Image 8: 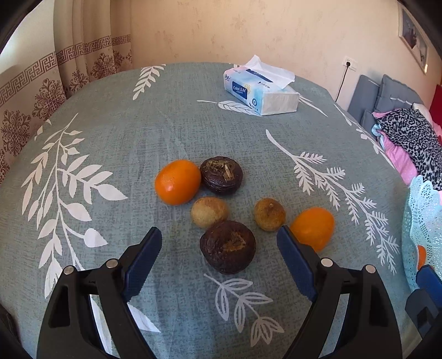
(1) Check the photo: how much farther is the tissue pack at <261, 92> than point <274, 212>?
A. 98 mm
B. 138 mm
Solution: A.
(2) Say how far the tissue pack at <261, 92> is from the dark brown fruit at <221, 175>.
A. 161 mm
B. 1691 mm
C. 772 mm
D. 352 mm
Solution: A.
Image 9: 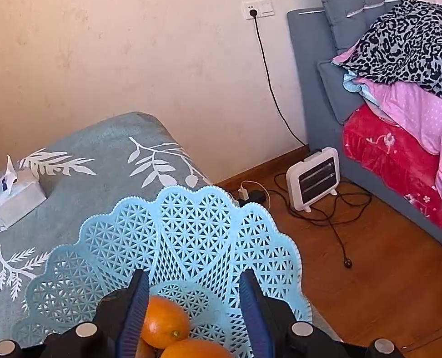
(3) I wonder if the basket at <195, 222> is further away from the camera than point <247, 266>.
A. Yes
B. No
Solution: A.
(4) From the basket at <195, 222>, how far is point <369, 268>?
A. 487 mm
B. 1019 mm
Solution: B.
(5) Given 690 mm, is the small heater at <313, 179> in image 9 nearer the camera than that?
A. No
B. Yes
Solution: A.
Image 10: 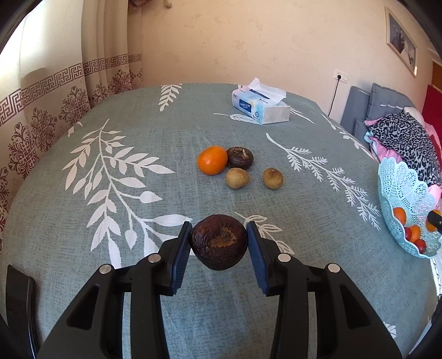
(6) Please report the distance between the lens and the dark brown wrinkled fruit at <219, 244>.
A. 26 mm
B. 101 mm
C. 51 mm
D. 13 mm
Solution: B.
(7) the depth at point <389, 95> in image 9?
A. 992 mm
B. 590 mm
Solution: A.
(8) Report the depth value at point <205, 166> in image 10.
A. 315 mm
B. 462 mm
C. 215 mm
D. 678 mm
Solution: C.
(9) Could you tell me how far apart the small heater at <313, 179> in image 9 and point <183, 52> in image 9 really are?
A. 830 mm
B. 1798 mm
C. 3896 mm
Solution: A.
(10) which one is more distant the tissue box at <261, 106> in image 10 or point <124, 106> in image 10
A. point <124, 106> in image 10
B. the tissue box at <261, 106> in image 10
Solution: A.
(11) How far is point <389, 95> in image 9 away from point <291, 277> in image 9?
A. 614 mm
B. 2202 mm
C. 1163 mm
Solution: C.
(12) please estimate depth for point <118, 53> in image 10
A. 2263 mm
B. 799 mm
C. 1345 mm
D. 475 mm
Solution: D.
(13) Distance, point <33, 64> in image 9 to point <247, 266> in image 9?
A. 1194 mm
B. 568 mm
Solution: A.
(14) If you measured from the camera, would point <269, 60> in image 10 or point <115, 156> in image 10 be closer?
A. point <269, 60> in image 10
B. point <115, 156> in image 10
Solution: B.
